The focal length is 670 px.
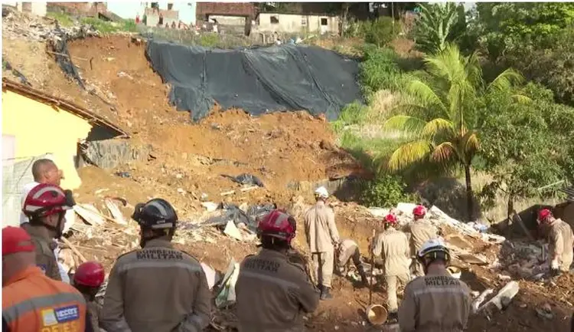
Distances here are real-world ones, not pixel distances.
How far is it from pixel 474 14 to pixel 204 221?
75.4 ft

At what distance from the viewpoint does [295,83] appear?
89.0ft

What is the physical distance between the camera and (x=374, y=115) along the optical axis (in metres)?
26.5

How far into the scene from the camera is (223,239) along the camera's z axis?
12.9 m

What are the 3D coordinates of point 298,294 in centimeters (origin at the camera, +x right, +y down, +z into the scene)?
(7, 81, 424)

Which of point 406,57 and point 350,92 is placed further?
point 406,57

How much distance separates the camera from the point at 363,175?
20.1 m

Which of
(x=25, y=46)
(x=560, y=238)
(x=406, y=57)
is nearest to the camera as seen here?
(x=560, y=238)

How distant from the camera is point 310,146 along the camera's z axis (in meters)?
22.8

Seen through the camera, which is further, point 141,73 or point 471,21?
point 471,21

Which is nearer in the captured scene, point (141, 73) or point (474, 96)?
point (474, 96)

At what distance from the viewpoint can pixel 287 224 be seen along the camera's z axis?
428cm

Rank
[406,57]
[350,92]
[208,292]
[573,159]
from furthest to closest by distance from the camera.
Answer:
[406,57], [350,92], [573,159], [208,292]

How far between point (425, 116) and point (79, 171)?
29.4 ft

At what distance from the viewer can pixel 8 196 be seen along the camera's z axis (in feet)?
33.8

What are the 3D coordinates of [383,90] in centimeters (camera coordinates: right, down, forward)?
(417, -327, 2903)

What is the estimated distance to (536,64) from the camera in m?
23.1

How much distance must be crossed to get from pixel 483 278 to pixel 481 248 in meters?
2.29

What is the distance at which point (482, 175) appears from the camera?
711 inches

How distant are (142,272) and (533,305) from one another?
8.45m

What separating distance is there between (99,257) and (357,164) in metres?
11.6

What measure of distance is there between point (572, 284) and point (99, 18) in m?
30.5

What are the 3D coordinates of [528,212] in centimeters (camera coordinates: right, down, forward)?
(638, 121, 1780)
